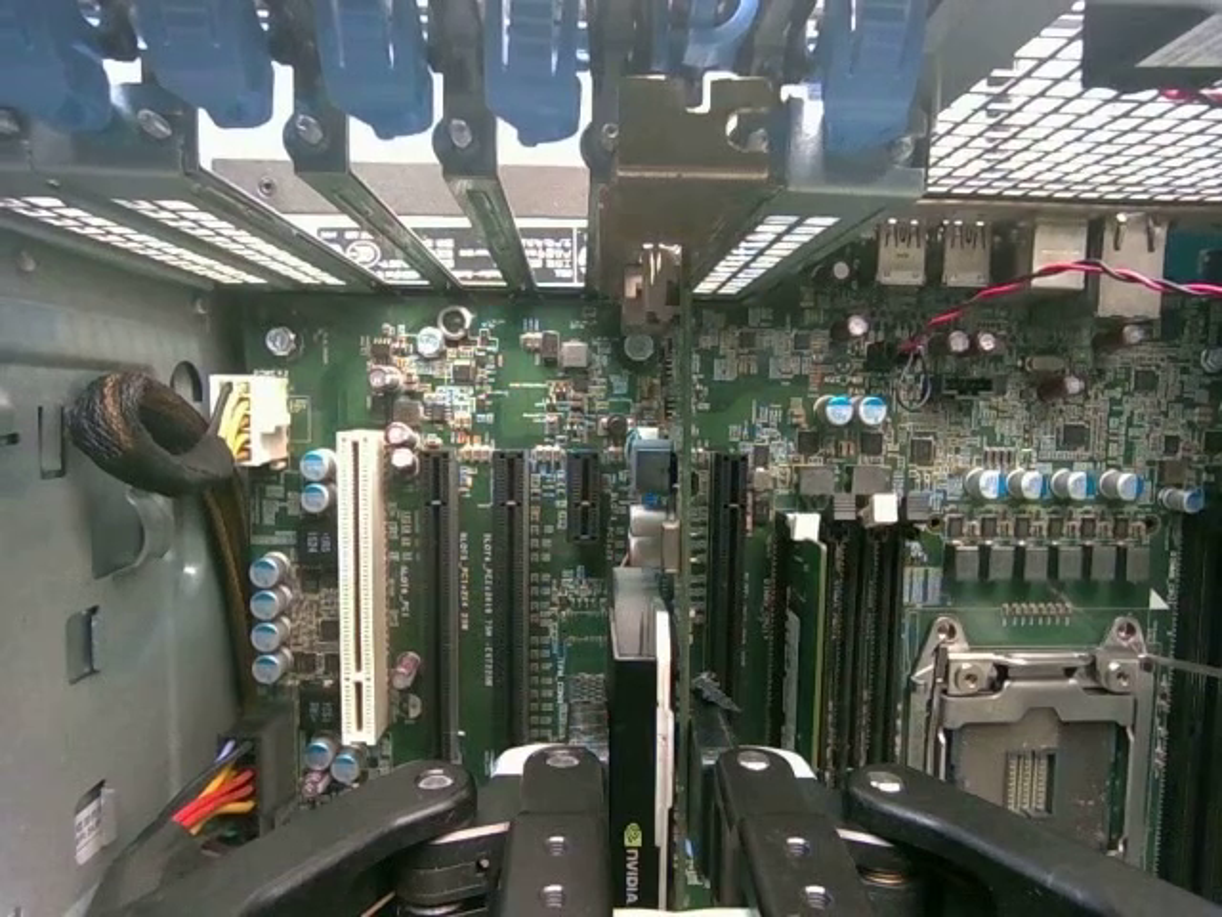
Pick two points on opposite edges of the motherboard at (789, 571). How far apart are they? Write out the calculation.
True size ~ 27.1 cm
Opposite edges: (255, 616), (1178, 539)
Size in pixels = sqrt((1178 - 255)**2 + (616 - 539)**2) = 926 px
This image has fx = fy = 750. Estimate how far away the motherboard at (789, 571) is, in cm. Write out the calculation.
Depth = focal length * true size / size in pixels = 750 * 27.1 / 926 = 21.9 cm
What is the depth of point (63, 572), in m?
0.15
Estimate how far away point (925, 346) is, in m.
0.21
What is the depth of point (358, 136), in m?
0.10
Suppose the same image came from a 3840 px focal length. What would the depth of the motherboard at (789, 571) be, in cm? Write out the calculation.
Depth = focal length * true size / size in pixels = 3840 * 27.1 / 926 = 112.4 cm
